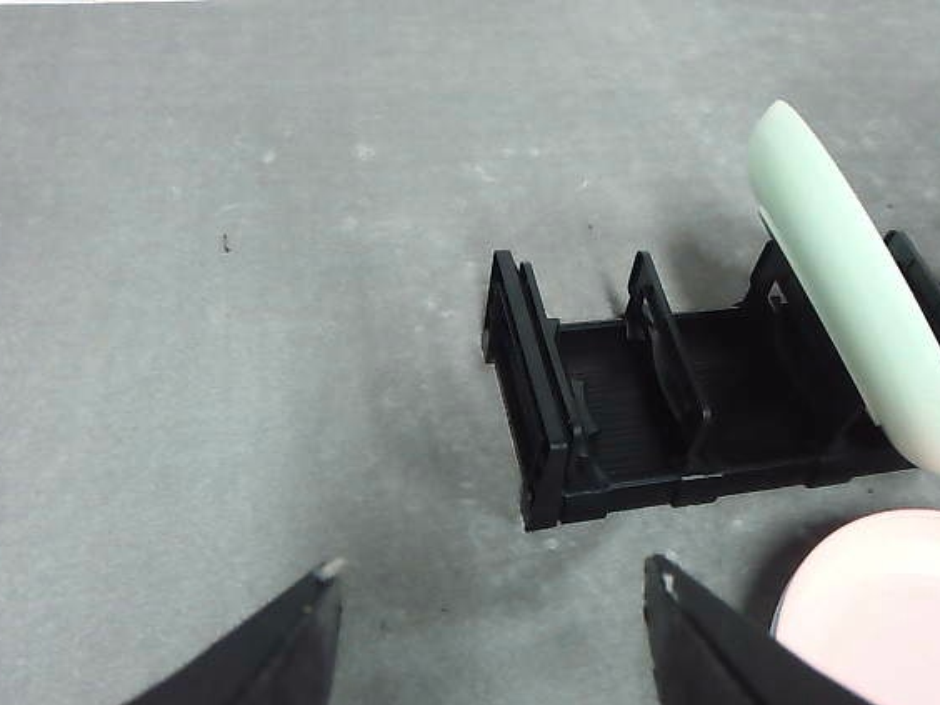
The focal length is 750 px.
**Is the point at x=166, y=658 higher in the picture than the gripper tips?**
No

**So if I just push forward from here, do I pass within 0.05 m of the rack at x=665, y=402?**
No

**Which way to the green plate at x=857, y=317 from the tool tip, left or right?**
Right

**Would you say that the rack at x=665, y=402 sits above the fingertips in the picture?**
Yes

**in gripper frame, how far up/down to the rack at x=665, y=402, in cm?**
7.2 cm down

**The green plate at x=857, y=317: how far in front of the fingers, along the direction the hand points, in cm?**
Around 18.4 cm

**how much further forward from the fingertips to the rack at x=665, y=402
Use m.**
Around 0.275 m

